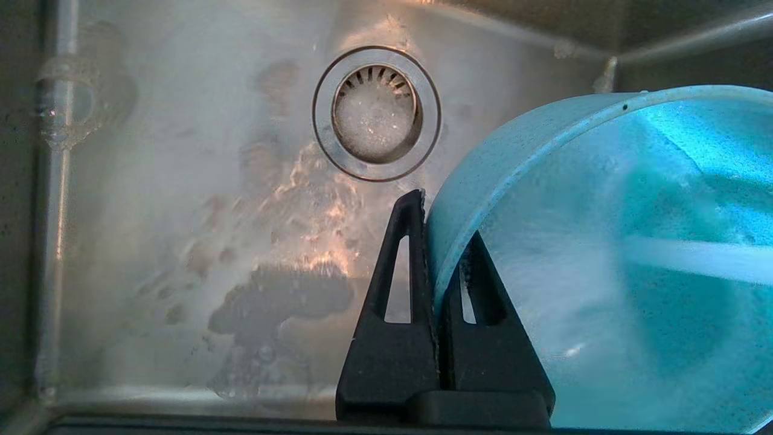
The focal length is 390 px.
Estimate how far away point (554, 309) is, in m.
0.158
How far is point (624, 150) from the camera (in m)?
0.135
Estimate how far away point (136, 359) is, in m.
0.311
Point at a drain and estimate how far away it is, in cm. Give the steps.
Position in the image: (377, 107)
Edge pixels: (376, 48), (376, 180)
Apparent size = 180 − 48 = 132 px
Real size ≈ 11.2 cm
Distance from the camera = focal length × real size / apparent size = 390 × 11.2 / 132 = 33.1 cm
